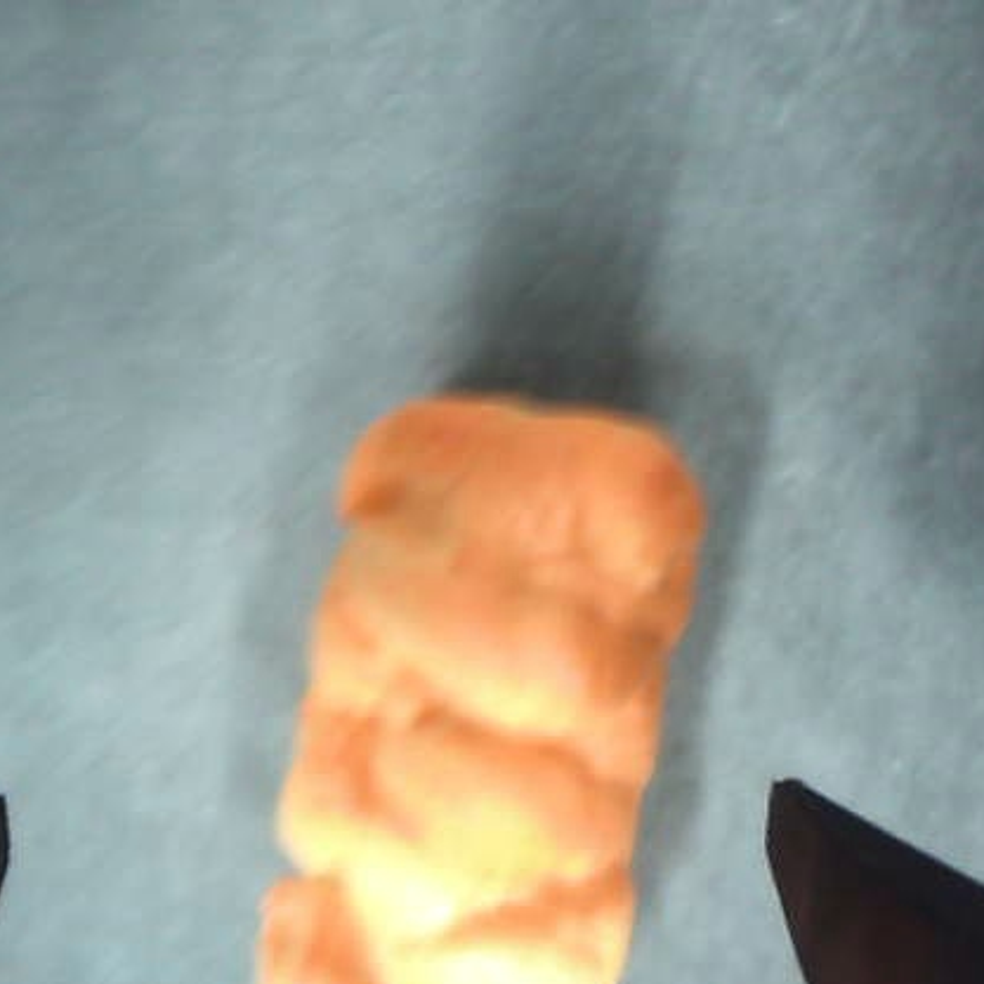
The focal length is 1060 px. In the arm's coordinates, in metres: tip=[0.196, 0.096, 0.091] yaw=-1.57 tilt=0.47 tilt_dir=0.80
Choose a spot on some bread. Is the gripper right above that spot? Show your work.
Bread: pixel (475, 756)
Going straight down, the gripper lands at: (474, 754)
Error right in the image ≈ 0.000 m
Error up in the image ≈ 0.000 m
Image right, in the arm's axes = (cos(yaw), sin(yaw)) = (cos(-1.57), sin(-1.57)) = (0.001, -1.000)
Image up, in the arm's axes = (-sin(yaw), cos(yaw)) = (1.000, 0.001)
Move = error right × image right + error up × image up = 0.000 × (0.001, -1.000) + 0.000 × (1.000, 0.001) = (0.000, 0.000) m
New position = tip + move = (0.196, 0.096) + (0.000, 0.000) = (0.196, 0.096) m
Distance to move = √(0.000² + 0.000²) = 0.000 m
Lined up (within 0.02 m)? 0.000 < 0.02, so yes
